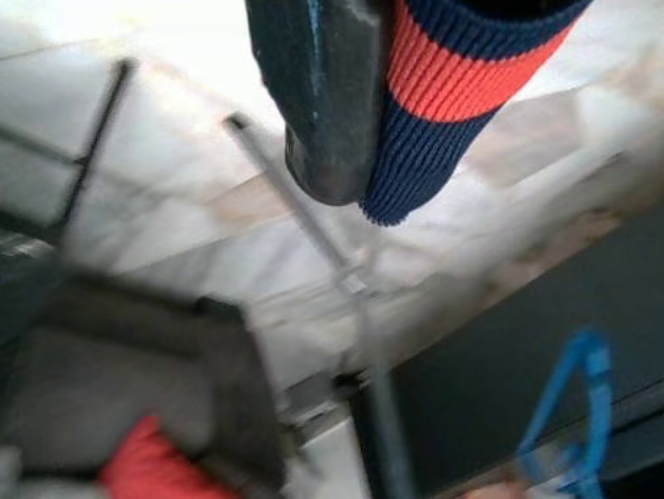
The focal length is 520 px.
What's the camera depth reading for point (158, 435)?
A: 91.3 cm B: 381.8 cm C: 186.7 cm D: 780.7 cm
A
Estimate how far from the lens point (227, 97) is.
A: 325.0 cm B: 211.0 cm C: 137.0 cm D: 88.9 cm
D
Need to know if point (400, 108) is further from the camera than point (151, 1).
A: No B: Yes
A
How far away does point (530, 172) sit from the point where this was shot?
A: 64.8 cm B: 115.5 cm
B
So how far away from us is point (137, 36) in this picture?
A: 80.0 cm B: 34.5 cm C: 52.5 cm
A
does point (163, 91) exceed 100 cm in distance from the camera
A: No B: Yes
A
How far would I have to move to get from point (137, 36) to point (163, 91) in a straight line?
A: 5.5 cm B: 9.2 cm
B
